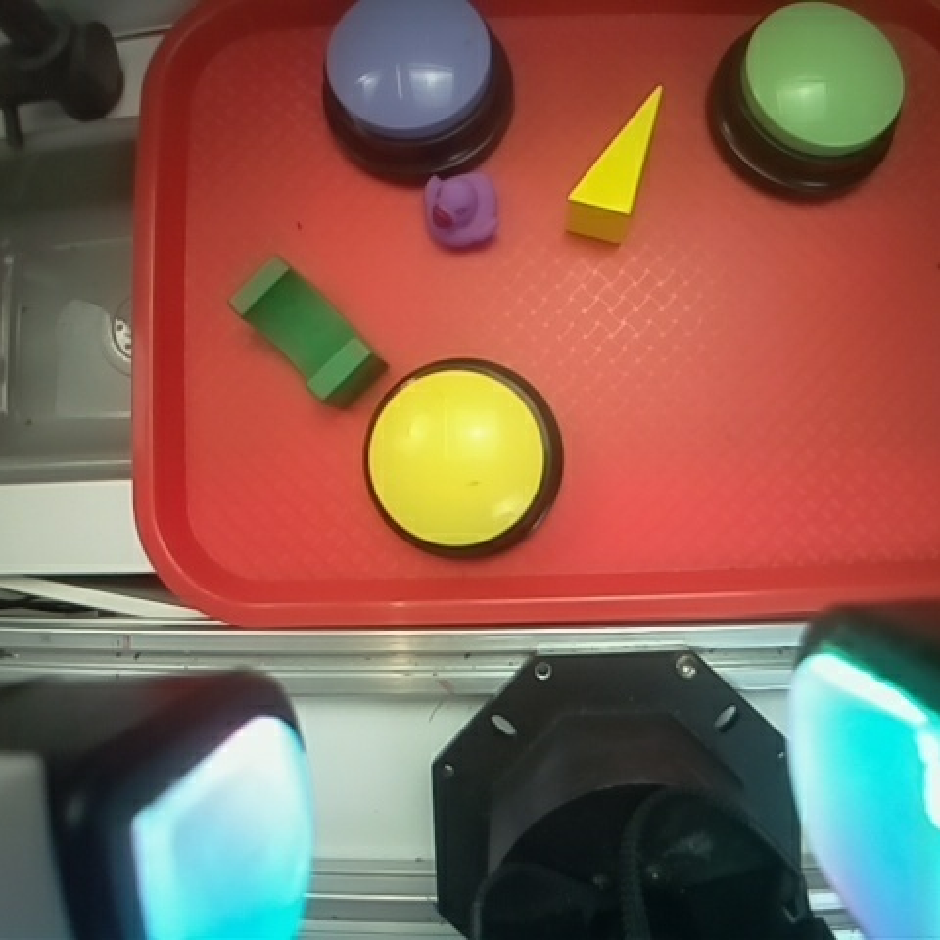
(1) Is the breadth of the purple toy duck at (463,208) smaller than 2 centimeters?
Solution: Nope.
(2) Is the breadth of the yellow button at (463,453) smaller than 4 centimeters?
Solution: Nope.
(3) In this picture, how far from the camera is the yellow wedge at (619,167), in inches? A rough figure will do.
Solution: 10 inches.
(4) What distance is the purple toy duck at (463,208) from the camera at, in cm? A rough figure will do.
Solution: 27 centimeters.
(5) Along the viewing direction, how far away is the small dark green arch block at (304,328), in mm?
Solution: 276 millimeters.
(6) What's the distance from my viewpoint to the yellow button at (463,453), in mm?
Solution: 255 millimeters.
